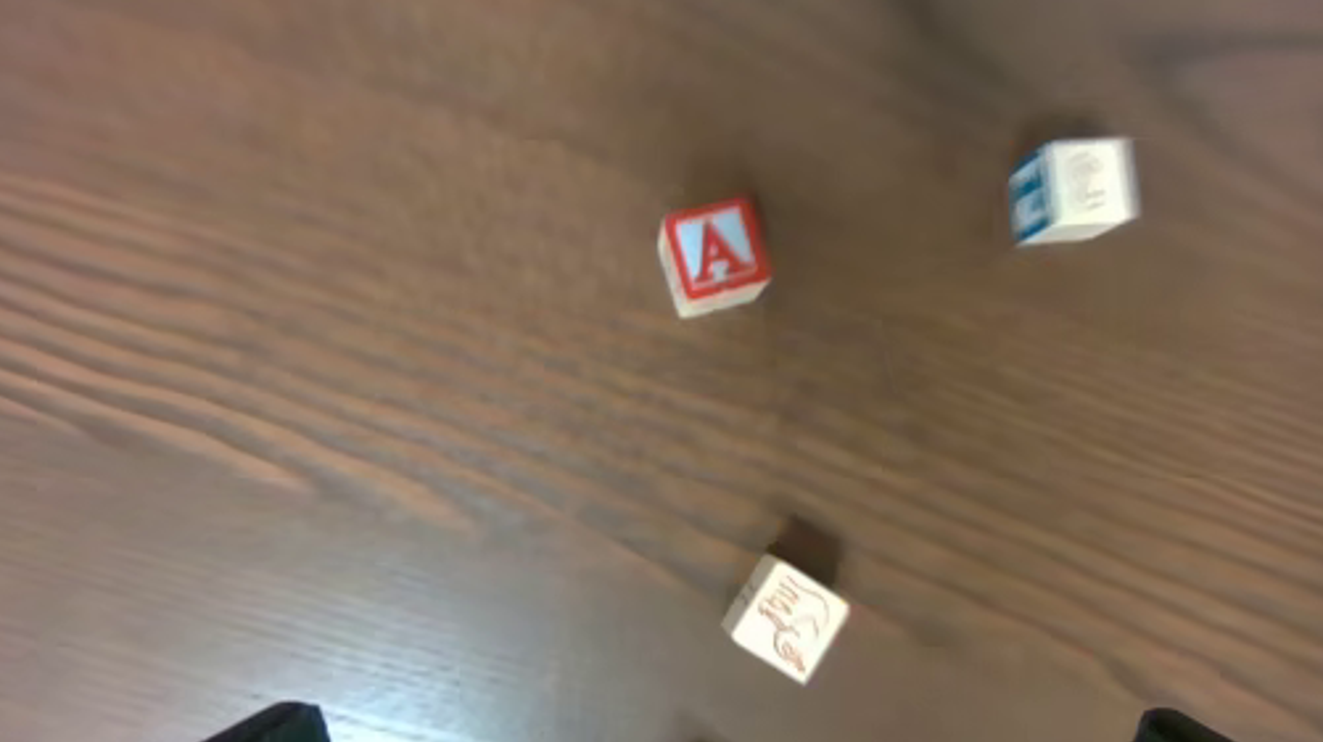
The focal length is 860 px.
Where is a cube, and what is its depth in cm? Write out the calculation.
Position in the image: (716, 262)
Edge pixels: (666, 269), (763, 244)
Size in pixels = √((763 − 666)² + (269 − 244)²) = 100 px
Actual size ≈ 3.3 cm
Distance from the camera = focal length × actual size ÷ size in pixels = 860 × 3.3 ÷ 100 = 28.4 cm
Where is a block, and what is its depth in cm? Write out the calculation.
Position in the image: (1073, 180)
Edge pixels: (1009, 196), (1135, 184)
Size in pixels = √((1135 − 1009)² + (196 − 184)²) = 127 px
Actual size ≈ 4.4 cm
Distance from the camera = focal length × actual size ÷ size in pixels = 860 × 4.4 ÷ 127 = 29.8 cm
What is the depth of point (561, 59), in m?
0.312
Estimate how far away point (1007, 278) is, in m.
0.331
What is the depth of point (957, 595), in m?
0.324
